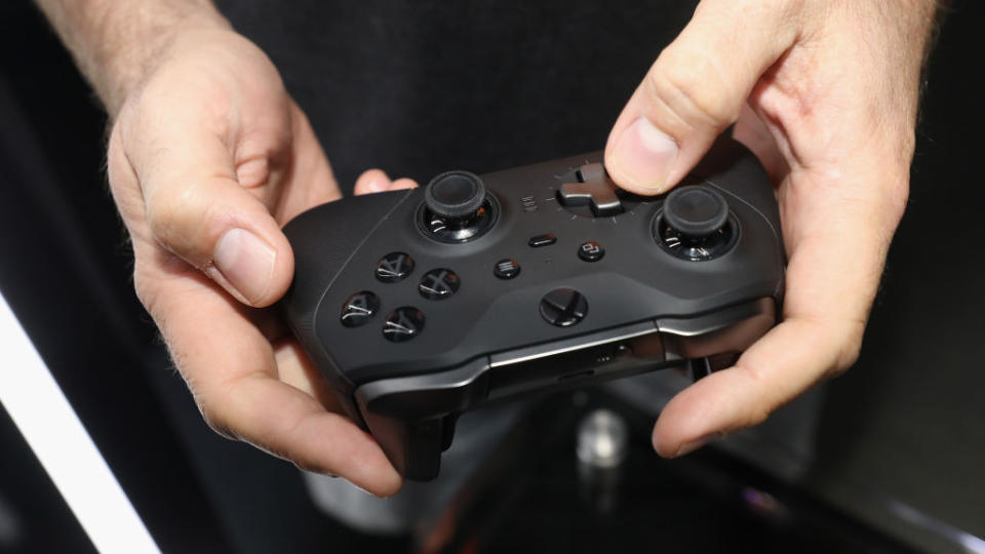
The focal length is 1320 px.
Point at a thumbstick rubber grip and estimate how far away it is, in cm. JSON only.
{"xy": [696, 210], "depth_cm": 40.1}
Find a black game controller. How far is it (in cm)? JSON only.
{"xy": [528, 286], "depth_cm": 39.8}
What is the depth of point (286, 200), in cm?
49.7
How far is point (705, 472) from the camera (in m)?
0.558
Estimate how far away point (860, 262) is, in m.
0.406
